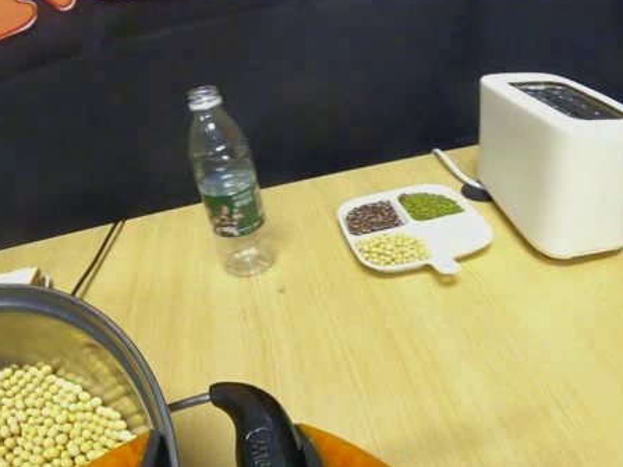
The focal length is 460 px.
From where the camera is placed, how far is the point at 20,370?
0.198 meters

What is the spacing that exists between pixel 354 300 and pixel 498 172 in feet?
0.771

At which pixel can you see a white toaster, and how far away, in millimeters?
[562,162], 351 millimeters

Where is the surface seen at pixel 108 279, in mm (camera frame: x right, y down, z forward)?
(-247, 65, 505)

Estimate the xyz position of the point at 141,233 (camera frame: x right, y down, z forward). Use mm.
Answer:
(-238, 0, 598)

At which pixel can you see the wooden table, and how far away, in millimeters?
(509, 381), 314 millimeters

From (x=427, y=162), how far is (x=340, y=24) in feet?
0.870

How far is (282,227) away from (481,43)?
0.486 m

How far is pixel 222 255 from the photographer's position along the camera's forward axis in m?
0.478

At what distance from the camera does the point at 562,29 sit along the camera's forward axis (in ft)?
2.115

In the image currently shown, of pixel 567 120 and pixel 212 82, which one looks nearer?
pixel 567 120

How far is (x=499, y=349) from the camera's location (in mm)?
344

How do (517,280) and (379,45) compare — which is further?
(379,45)

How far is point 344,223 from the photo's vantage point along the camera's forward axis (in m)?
0.519

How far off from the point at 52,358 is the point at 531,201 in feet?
1.412

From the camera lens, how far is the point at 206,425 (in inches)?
11.93

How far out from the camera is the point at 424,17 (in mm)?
610

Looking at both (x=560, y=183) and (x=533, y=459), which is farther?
(x=560, y=183)

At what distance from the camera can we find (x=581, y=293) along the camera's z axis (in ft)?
1.244

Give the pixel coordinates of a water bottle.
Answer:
(230, 186)
